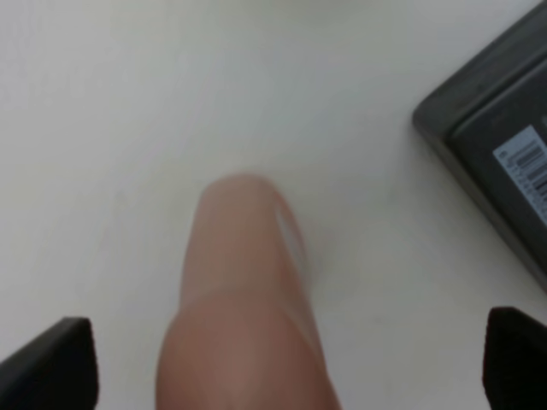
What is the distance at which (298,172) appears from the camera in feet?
0.559

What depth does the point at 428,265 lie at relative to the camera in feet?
0.626

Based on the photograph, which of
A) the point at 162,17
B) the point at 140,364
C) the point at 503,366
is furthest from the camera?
the point at 140,364

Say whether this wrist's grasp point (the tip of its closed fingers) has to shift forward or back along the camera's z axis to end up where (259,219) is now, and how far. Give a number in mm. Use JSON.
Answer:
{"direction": "forward", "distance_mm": 36}

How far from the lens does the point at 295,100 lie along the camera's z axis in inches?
6.28

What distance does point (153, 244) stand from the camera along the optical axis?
0.590ft

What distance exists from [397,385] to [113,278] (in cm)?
12.4

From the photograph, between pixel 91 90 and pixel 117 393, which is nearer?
pixel 91 90

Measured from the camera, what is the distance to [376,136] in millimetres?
166

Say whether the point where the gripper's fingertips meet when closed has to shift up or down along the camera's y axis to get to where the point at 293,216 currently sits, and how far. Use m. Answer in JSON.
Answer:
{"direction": "up", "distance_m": 0.027}

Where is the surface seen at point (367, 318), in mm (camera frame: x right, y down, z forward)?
(36, 42, 201)

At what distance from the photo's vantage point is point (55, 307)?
0.619 feet

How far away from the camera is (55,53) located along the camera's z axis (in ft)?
0.490

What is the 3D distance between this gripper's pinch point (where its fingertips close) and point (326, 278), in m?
0.072

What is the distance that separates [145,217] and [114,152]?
0.080 ft

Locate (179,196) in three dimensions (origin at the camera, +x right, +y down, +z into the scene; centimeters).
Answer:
(-3.2, -0.4, 17.2)

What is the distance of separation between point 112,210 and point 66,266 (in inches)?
1.12

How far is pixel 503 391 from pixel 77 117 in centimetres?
13.5

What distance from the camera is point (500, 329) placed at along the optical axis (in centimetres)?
11.1

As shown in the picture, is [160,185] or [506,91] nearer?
[506,91]

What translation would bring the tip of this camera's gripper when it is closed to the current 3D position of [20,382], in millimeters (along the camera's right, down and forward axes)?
(-46, 0, -31)

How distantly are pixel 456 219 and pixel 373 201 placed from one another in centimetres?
3.1

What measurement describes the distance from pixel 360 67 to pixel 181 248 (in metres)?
0.084

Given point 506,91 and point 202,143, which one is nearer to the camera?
point 506,91

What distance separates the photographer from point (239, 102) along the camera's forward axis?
0.521ft

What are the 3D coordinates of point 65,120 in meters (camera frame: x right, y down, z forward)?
(-0.063, -0.026, 0.158)

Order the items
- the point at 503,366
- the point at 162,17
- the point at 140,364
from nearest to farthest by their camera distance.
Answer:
the point at 503,366, the point at 162,17, the point at 140,364
